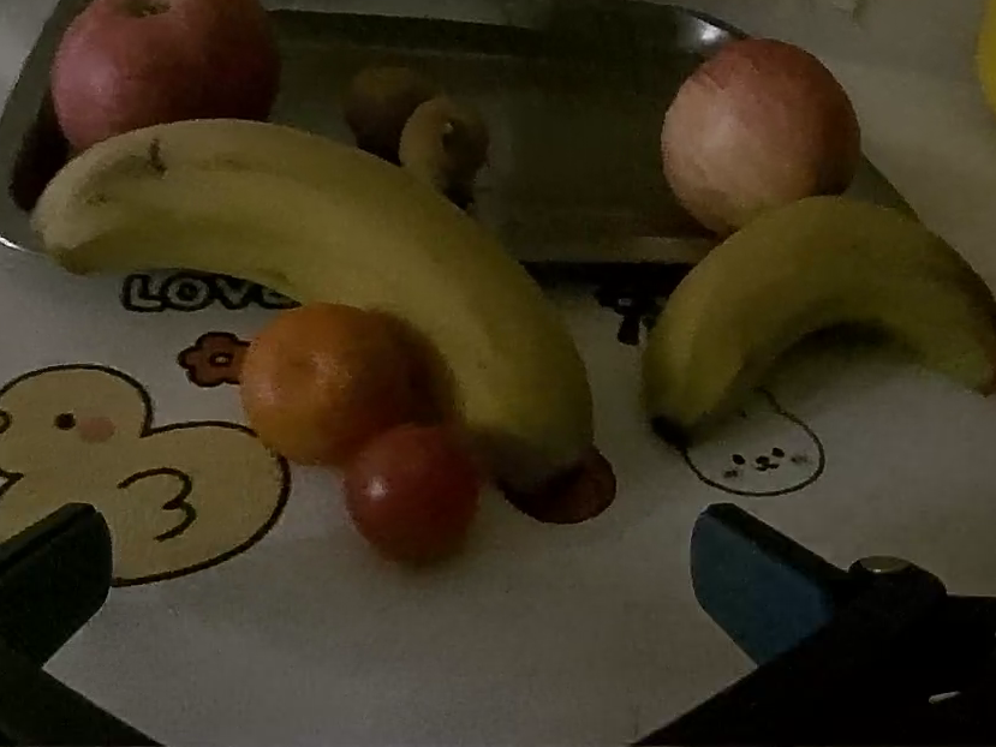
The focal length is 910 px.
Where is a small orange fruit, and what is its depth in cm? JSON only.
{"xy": [333, 376], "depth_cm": 17.5}
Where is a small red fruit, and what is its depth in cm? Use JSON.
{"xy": [413, 484], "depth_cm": 16.3}
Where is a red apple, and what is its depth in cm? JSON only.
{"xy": [173, 45], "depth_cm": 23.8}
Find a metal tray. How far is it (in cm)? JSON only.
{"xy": [573, 77], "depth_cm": 36.9}
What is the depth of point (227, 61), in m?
0.245
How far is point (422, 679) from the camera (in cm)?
15.3
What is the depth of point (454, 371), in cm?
18.5
